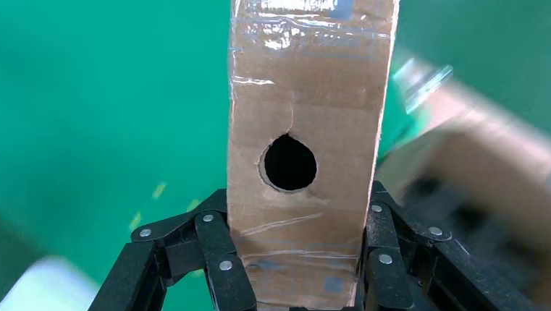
From the camera's point of view, is the spot at pixel (87,125) more than 30 in away? Write 1 for yes and 0 for no.
0
I want to know how far the spot at pixel (474,116) is from the camera. [inches]
18.4
From where this photo was taken, how far away is the spot at pixel (495,54), in inches?
18.6
How much distance separates the camera from the spot at pixel (218,92), in inches?
20.2
What's the range from the camera to the spot at pixel (426,8), in inches?
19.1
